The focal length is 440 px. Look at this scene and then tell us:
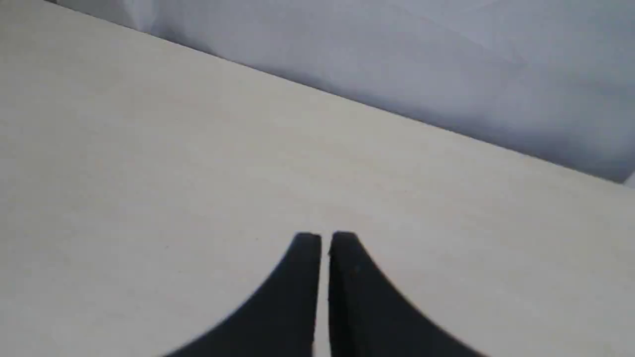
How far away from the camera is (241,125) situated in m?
0.687

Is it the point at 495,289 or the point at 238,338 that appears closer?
the point at 238,338

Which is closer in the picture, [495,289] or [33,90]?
[495,289]

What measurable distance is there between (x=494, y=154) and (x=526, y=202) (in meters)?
0.102

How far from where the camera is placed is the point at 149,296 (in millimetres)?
472

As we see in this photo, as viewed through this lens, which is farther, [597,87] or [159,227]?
[597,87]

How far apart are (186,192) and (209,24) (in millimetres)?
361

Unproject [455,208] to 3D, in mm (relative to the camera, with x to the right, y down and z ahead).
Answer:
(192, 56, 625)

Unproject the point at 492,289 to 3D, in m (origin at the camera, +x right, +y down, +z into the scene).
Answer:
(0.211, 0.147, 0.538)

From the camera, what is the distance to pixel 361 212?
0.595 m

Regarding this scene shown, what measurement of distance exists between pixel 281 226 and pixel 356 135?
0.222 metres

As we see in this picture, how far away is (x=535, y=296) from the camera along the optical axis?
21.22 inches

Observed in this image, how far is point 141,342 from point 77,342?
59mm

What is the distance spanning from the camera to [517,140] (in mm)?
749

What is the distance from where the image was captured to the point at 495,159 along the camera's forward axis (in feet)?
2.343

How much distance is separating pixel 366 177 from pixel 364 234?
0.338 ft

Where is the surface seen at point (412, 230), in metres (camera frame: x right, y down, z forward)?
(0.124, 0.082, 0.585)

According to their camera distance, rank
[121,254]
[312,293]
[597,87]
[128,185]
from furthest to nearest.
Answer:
1. [597,87]
2. [128,185]
3. [121,254]
4. [312,293]

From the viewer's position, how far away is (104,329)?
44.1cm

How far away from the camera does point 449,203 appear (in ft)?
2.066

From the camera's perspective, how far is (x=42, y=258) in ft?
1.594

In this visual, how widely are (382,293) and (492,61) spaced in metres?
0.669

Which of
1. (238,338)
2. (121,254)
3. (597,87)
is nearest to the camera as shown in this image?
(238,338)
